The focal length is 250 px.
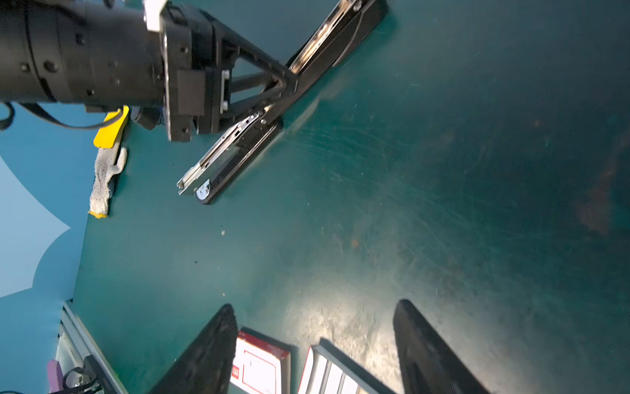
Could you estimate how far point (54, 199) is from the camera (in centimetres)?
55.7

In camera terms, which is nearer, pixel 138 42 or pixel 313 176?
pixel 138 42

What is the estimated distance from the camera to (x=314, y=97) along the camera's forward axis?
23.1 centimetres

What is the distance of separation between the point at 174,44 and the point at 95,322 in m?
0.58

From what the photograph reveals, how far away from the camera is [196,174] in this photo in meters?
0.29

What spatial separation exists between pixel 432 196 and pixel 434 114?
2.12 inches

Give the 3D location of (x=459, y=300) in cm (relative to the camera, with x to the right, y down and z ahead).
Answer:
(8.9, 5.9, 16.2)

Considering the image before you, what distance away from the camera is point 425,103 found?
0.18 m

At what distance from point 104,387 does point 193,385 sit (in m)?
0.52

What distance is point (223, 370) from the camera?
0.09 meters

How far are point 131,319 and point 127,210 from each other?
0.17 m

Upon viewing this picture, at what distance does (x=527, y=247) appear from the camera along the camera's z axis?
14.5cm

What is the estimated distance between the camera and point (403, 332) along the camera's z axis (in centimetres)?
9.2

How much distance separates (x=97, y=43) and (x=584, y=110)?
26.4cm

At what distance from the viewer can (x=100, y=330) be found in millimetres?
476

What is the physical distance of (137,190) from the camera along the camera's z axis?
43.6 cm

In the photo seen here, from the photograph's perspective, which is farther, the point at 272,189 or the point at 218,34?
the point at 272,189

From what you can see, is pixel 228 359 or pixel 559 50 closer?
pixel 228 359

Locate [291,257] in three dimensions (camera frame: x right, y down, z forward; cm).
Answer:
(-2.2, 5.1, 23.7)

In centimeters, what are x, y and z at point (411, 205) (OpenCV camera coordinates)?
(6.9, 0.5, 17.9)

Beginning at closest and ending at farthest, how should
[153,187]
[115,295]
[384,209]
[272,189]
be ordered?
[384,209] → [272,189] → [153,187] → [115,295]

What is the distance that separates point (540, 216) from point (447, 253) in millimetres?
52

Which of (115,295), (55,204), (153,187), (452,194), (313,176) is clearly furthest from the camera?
(55,204)
